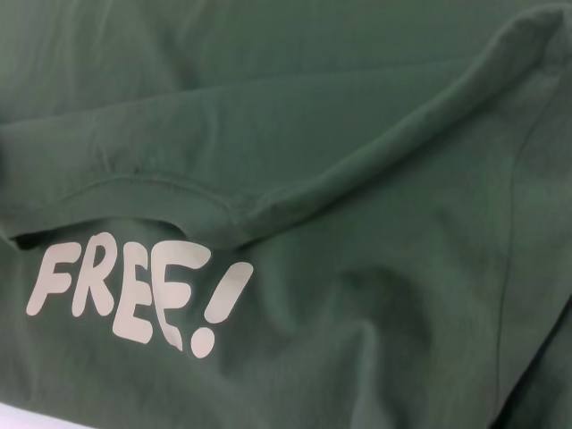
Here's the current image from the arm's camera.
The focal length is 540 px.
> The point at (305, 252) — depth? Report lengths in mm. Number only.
255
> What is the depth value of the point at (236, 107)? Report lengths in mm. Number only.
307
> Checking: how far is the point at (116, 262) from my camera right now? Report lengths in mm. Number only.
316
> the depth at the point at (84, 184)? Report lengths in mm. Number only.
352
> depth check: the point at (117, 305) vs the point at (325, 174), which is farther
point at (117, 305)
